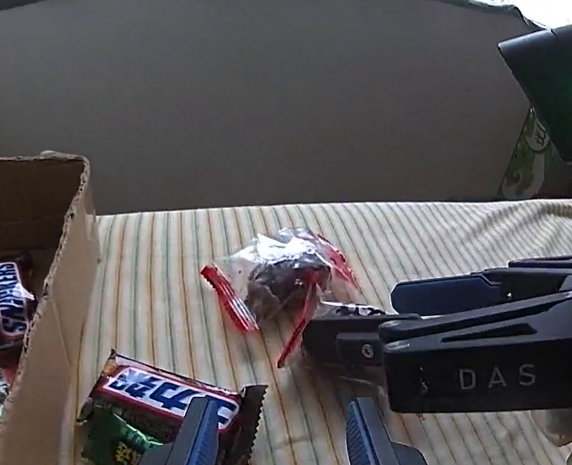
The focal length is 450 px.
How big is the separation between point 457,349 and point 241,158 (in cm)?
68.8

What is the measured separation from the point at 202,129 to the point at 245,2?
0.728ft

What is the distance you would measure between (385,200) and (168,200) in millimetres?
442

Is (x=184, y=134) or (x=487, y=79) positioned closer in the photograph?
(x=184, y=134)

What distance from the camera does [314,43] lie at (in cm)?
67.9

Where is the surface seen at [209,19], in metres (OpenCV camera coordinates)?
(-0.113, -0.325, 0.612)

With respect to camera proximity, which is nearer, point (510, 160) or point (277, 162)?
point (277, 162)

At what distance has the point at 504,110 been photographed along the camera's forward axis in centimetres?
85.6

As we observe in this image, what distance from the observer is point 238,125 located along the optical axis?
730 mm

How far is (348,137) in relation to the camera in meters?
0.803

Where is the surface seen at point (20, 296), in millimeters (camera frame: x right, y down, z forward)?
(-129, 27, 187)

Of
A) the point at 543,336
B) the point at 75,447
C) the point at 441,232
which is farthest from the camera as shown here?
the point at 441,232

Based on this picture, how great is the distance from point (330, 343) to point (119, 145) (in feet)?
1.990

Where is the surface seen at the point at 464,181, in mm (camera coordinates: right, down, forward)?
(402, -123, 952)

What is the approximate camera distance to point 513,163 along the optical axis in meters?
0.941

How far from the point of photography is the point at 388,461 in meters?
0.083

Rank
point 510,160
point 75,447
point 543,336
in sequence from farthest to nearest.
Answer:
point 510,160, point 75,447, point 543,336

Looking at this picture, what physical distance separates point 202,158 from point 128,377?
2.004ft

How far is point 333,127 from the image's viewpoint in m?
0.782

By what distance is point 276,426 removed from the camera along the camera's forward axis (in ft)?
0.606

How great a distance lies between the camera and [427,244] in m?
0.320

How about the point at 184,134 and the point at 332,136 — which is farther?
the point at 332,136

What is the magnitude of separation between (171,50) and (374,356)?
59.4cm
